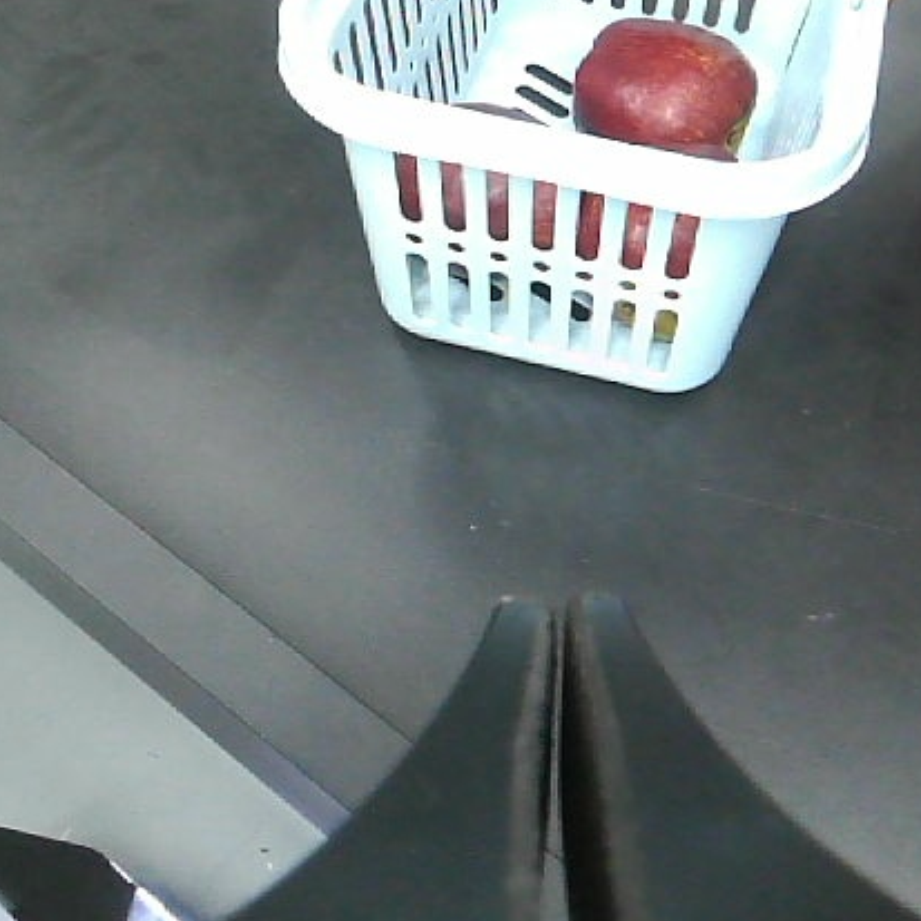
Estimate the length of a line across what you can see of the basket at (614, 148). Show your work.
Real size ≈ 17.1 cm
Endpoints: (346, 148), (864, 148)
Size in the image = 864 − 346 = 518 px
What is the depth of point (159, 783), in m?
0.985
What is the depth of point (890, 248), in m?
0.531
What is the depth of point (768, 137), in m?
0.543
